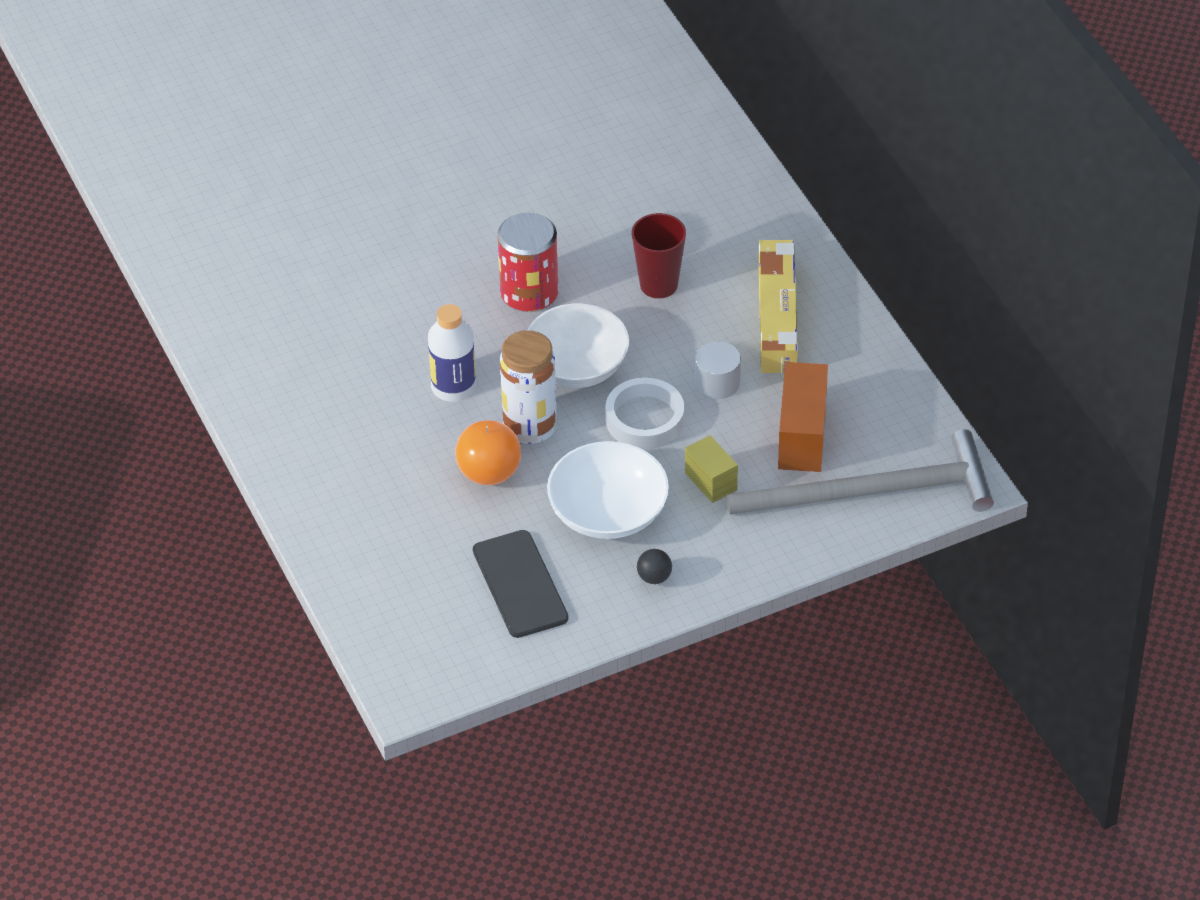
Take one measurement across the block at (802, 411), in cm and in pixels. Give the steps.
Physical size ~ 13.4 cm
Opposite edges: (798, 470), (806, 363)
Size in the image = sqrt((806 - 798)**2 + (470 - 363)**2) = 107 px
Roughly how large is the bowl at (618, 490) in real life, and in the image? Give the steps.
Physical size ~ 14.4 cm
Opposite edges: (547, 490), (667, 490)
Size in the image = 667 - 547 = 120 px
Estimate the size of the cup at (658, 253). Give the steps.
Physical size ~ 10.7 cm
Opposite edges: (658, 213), (658, 298)
Size in the image = 298 - 213 = 85 px
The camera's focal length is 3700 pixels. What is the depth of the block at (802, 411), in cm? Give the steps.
Distance = focal length * physical size / size in the image = 3700 * 13.4 / 107 = 463.4 cm
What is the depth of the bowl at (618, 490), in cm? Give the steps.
Distance = focal length * physical size / size in the image = 3700 * 14.4 / 120 = 444.0 cm
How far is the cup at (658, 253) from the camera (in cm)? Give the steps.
Distance = focal length * physical size / size in the image = 3700 * 10.7 / 85 = 465.8 cm
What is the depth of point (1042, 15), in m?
4.38
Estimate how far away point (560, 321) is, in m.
4.61
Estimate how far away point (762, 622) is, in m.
5.31
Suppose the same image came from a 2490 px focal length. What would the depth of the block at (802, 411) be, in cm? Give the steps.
Distance = focal length * physical size / size in the image = 2490 * 13.4 / 107 = 311.8 cm
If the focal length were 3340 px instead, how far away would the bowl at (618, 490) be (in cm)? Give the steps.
Distance = focal length * physical size / size in the image = 3340 * 14.4 / 120 = 400.8 cm
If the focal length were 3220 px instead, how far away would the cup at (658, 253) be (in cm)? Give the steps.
Distance = focal length * physical size / size in the image = 3220 * 10.7 / 85 = 405.3 cm
